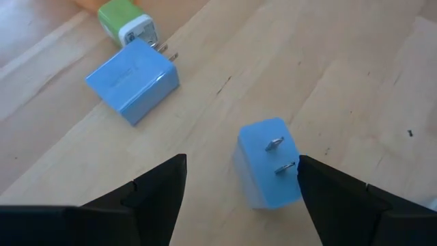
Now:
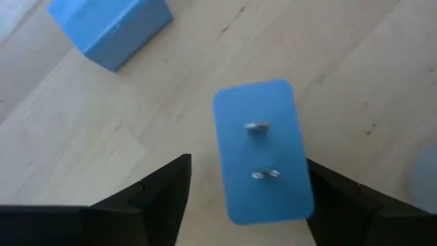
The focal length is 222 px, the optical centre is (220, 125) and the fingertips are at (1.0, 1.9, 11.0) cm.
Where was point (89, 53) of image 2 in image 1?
[123, 111]
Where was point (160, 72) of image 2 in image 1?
[172, 124]
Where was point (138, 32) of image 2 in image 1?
[157, 95]
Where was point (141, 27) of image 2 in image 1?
[160, 92]
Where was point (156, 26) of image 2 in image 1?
[168, 91]
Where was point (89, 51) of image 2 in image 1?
[122, 109]
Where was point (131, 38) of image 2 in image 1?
[151, 100]
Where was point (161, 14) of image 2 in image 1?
[174, 81]
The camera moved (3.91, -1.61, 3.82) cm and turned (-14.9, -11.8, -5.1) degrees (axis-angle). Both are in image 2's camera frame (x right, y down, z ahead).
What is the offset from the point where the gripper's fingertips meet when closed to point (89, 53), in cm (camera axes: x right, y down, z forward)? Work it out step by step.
In image 1: (123, 111)
Lens distortion: small
With the camera's turn undone = (123, 111) rotated by (14.9, 11.8, 5.1) degrees = (174, 47)
Parallax in x = 174 - 89 = 85 px
Pixels from centre = 174 - 220 = -46 px
Depth = (focal length · move right - pixels from centre · move ahead) / parallax = (222 · 3.91 - (-46) · 3.82) / 85 = (868.02 - (-175.72)) / 85 = 1043.74 / 85 = 12.3 cm
Right of the camera = (x - centre x) · depth / focal length = (89 - 220) · 12.3 / 222 = -7.3 cm
Down from the camera = (y - centre y) · depth / focal length = (53 - 125) · 12.3 / 222 = -4.0 cm
Offset = (right, down, depth) - fingertips = (-7.3, -4.0, 12.3) - (1.0, 1.9, 11.0) = (-8.3, -5.9, 1.3) cm
Between the fingers? no
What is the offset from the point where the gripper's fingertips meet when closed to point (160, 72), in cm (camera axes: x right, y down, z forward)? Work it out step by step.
In image 1: (172, 124)
Lens distortion: small
With the camera's turn undone = (172, 124) rotated by (14.9, 11.8, 5.1) degrees = (221, 63)
Parallax in x = 221 - 160 = 61 px
Pixels from centre = 221 - 220 = 1 px
Depth = (focal length · move right - pixels from centre · move ahead) / parallax = (222 · 3.91 - 1 · 3.82) / 61 = (868.02 - 3.82) / 61 = 864.2 / 61 = 14.2 cm
Right of the camera = (x - centre x) · depth / focal length = (160 - 220) · 14.2 / 222 = -3.8 cm
Down from the camera = (y - centre y) · depth / focal length = (72 - 125) · 14.2 / 222 = -3.4 cm
Offset = (right, down, depth) - fingertips = (-3.8, -3.4, 14.2) - (1.0, 1.9, 11.0) = (-4.8, -5.3, 3.2) cm
Between the fingers? no
